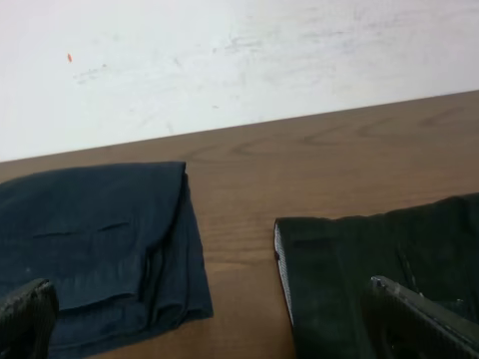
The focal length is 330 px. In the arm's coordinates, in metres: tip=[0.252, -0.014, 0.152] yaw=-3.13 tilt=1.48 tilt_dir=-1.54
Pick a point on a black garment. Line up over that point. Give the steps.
Black garment: pixel (446, 245)
Where the gripper would land: below the picture
Gap right in the picture ≈ 0.194 m
Gap up in the picture ≈ 0.151 m
Picture right, in the arm's axes = (cos(yaw), sin(yaw)) = (cos(-3.13), sin(-3.13)) = (-1.000, -0.012)
Picture up, in the arm's axes = (-sin(yaw), cos(yaw)) = (0.012, -1.000)
Move = gap right × picture right + gap up × picture up = 0.194 × (-1.000, -0.012) + 0.151 × (0.012, -1.000) = (-0.192, -0.153) m
Target = tip + move = (0.252, -0.014) + (-0.192, -0.153) = (0.060, -0.167) m
Distance to move = √((-0.192)² + (-0.153)²) = 0.246 m
Already lined up (within 0.02 m)? 0.246 ≥ 0.02, so no
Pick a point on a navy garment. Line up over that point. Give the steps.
Navy garment: pixel (87, 227)
Where the gripper would land: below the picture
Gap right in the picture ≈ -0.137 m
Gap up in the picture ≈ 0.183 m
Picture right, in the arm's axes = (cos(yaw), sin(yaw)) = (cos(-3.13), sin(-3.13)) = (-1.000, -0.012)
Picture up, in the arm's axes = (-sin(yaw), cos(yaw)) = (0.012, -1.000)
Move = gap right × picture right + gap up × picture up = -0.137 × (-1.000, -0.012) + 0.183 × (0.012, -1.000) = (0.139, -0.181) m
Target = tip + move = (0.252, -0.014) + (0.139, -0.181) = (0.391, -0.195) m
Distance to move = √(0.139² + (-0.181)²) = 0.228 m
Already lined up (within 0.02 m)? 0.228 ≥ 0.02, so no
